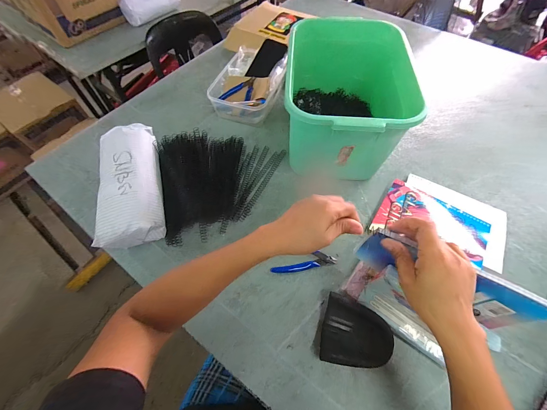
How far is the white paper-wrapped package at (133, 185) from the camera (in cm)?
50.2
